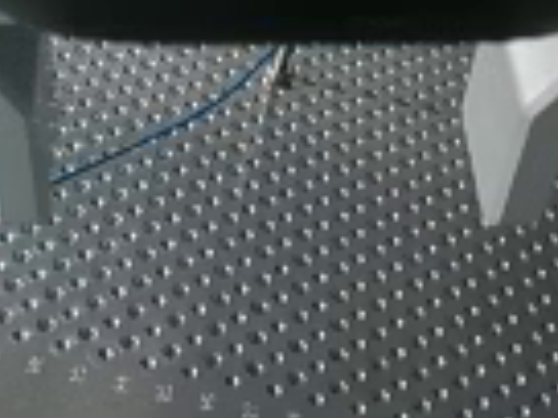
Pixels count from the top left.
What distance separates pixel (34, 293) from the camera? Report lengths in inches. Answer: 23.1 in.
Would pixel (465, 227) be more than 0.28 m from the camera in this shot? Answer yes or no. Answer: Yes.
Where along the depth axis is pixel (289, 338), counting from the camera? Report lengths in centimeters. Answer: 60.7 cm.
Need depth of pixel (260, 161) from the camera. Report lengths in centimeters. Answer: 70.0 cm.
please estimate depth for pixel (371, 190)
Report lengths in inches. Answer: 27.8 in.
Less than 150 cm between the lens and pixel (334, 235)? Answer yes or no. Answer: Yes.
